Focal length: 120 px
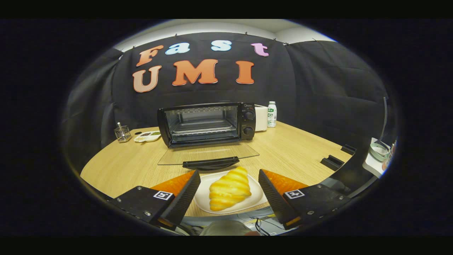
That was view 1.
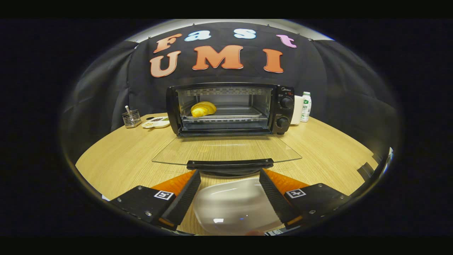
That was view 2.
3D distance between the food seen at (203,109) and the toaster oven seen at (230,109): 147 mm
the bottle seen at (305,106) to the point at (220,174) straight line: 495 mm
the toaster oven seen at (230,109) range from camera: 437 mm
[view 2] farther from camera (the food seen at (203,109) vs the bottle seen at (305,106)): The bottle
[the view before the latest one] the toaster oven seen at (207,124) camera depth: 521 mm
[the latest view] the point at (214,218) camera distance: 111 mm
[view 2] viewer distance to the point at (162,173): 194 mm
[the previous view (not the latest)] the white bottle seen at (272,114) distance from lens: 602 mm
